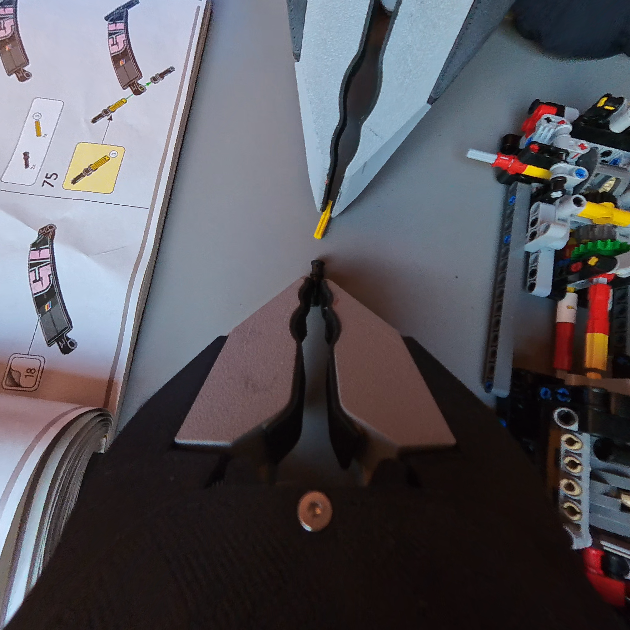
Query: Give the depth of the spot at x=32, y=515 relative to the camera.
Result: ~10 cm
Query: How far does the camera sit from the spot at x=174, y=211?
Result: ~16 cm
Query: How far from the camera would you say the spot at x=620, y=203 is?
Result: ~15 cm
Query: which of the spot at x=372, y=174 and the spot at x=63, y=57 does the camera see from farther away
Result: The spot at x=63, y=57
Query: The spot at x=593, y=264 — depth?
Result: ~13 cm
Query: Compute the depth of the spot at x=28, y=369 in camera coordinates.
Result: ~14 cm
